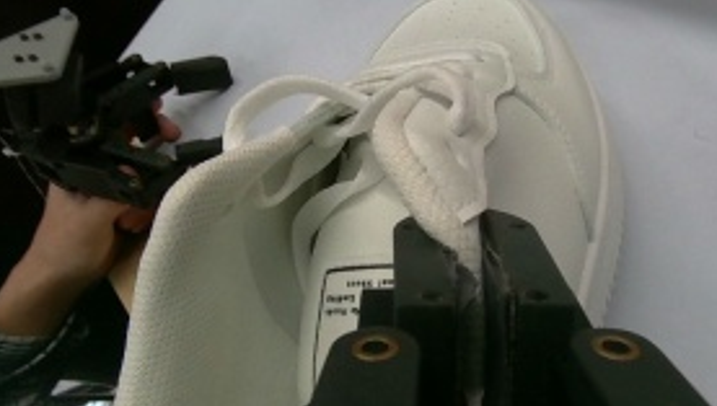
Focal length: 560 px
What is the true 3D distance from the spot at <91, 133> to the spot at <669, 316>? Use centimetres. Just the number.
Answer:
33.8
Identify the one closer to the camera: the spot at <14, 32> or the spot at <187, 151>.
Answer:
spot at <187, 151>
Distance of the spot at <112, 40> relative to the spot at <187, 151>? Use centimetres. Just the number.
Answer:
104.7
Next, the distance between the spot at <122, 293> and the spot at <14, 32>. Use centimetres. Just the number.
Answer:
94.1
Distance of the spot at <112, 40> from the lens? Use centimetres. Just the number.
Answer:
126.8
From where this photo was taken, how far away is the spot at <412, 376>? Use centimetres. Just the number.
Answer:
6.5
Compute the depth of the spot at <669, 316> in camera coordinates. Use centimetres. Just the number.
Answer:
18.8
Can you tell how far the spot at <122, 293> is from the camera? Use centimetres. Just the number.
Answer:
44.3
